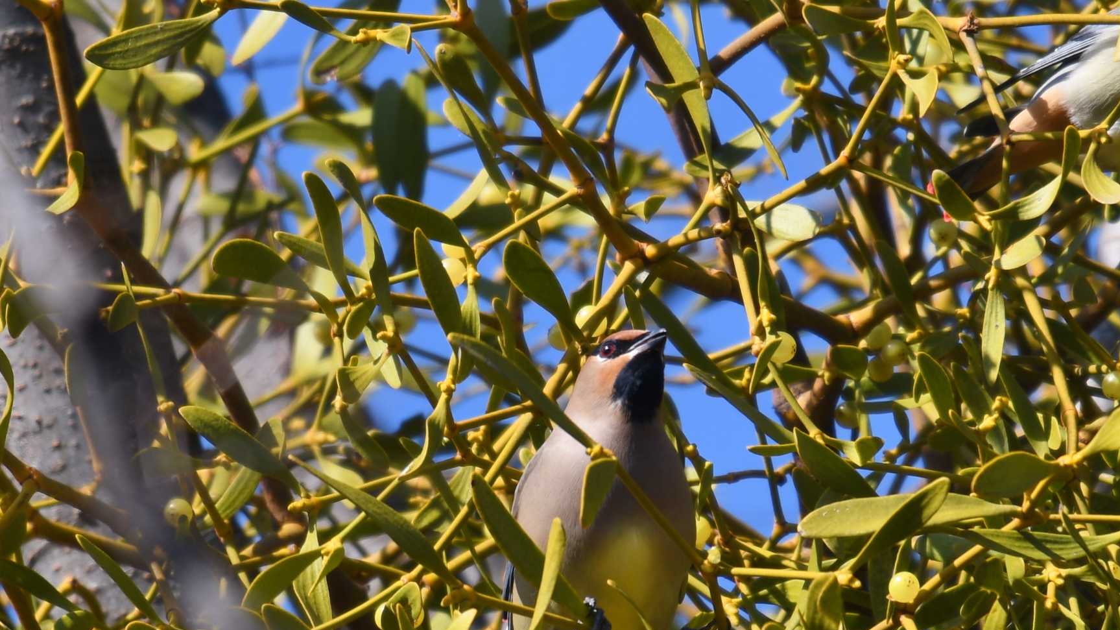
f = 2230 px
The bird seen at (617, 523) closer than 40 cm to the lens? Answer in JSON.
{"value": false}
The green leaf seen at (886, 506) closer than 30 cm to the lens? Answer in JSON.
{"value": false}
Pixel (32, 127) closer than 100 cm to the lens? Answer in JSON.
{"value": true}
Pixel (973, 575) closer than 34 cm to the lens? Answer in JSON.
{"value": false}
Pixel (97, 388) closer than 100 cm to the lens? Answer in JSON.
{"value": true}
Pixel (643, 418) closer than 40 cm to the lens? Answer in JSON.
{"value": false}
